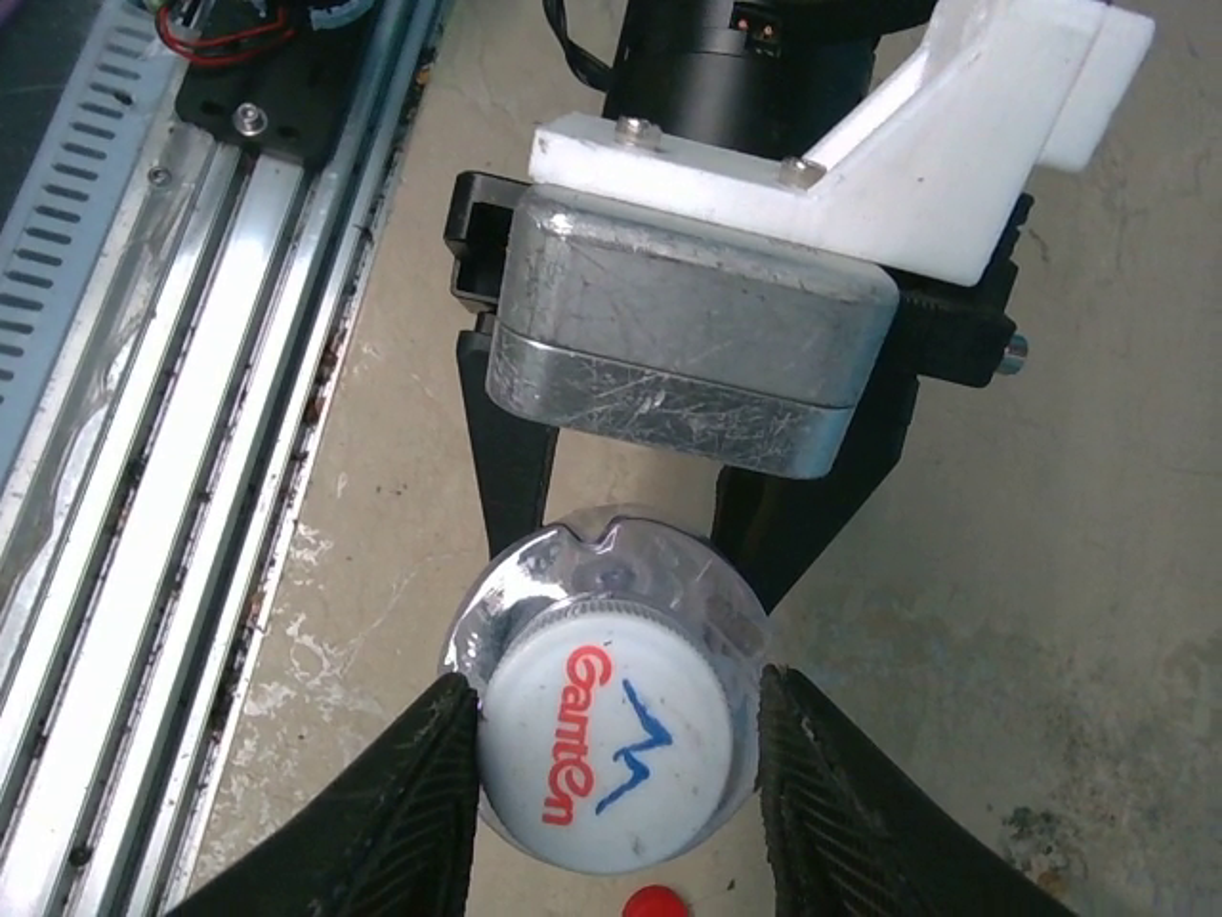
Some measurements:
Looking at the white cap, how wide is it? About 1.2 inches.
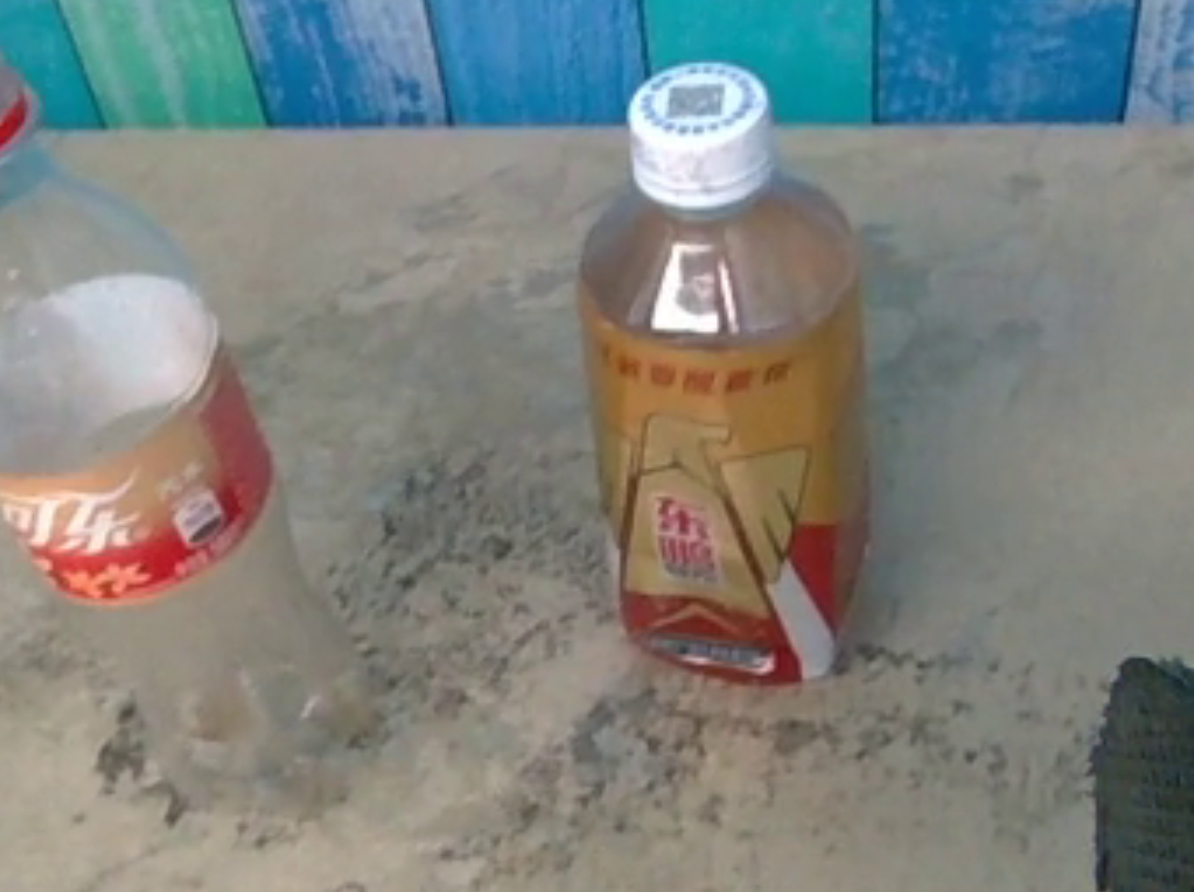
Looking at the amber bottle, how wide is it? About 2.5 inches.
